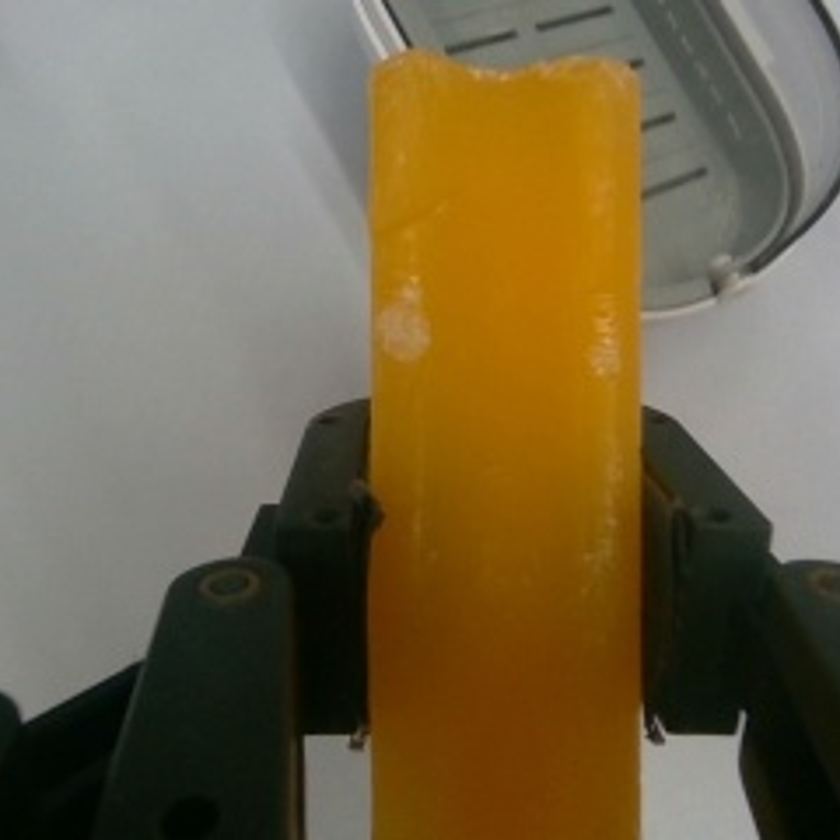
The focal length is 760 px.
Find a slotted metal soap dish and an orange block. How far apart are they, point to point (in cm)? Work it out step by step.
Slotted metal soap dish: pixel (750, 113), depth ≈ 18.3 cm
Orange block: pixel (502, 470), depth ≈ 7.8 cm
Difference across the image ≈ 10.6 cm
Depth difference = 18.3 - 7.8 = 10.5 cm
Total distance = √(difference across the image² + depth difference²) = √(10.6² + 10.5²) = 14.9 cm
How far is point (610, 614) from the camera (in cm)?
7.9
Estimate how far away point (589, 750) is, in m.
0.079
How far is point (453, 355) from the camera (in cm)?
7.8
